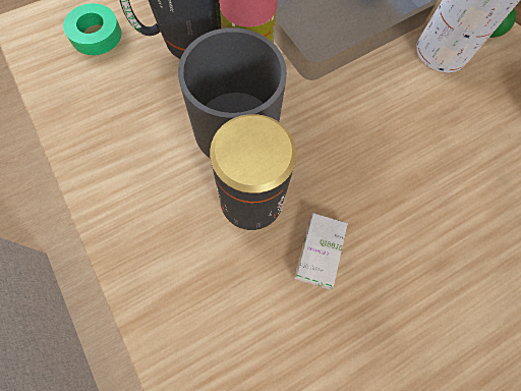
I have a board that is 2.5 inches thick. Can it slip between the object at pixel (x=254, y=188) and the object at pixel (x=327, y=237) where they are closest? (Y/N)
N.
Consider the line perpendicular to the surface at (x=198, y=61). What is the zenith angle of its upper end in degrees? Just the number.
90
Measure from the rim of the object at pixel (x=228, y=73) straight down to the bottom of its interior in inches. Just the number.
3.7
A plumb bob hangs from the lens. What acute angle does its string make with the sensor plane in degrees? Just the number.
70
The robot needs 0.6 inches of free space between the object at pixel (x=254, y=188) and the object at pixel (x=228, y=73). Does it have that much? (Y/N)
N.
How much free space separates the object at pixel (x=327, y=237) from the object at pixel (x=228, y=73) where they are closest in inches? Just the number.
3.3
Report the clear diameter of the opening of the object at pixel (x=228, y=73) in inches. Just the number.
3.4
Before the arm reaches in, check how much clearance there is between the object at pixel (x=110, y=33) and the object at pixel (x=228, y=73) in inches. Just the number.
5.5
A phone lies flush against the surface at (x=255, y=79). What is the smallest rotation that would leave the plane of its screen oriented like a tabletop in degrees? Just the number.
90
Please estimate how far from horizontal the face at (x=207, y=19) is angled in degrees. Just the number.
87
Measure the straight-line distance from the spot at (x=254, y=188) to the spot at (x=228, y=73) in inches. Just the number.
7.2
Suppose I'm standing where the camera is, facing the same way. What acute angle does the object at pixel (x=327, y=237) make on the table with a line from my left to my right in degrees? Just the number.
73
